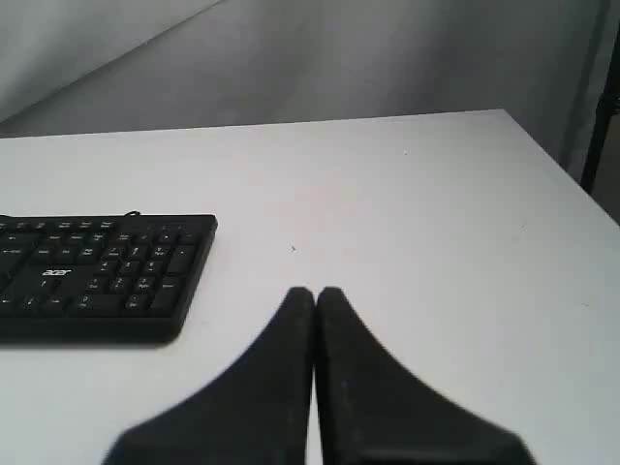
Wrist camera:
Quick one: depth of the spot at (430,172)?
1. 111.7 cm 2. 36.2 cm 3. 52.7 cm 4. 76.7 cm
3
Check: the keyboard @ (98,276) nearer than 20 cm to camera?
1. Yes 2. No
2
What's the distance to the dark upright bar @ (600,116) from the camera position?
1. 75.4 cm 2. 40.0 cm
1
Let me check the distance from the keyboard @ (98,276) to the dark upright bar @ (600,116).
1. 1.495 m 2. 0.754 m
2
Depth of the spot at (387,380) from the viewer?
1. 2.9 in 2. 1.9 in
1
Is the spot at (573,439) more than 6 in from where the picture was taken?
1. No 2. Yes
2
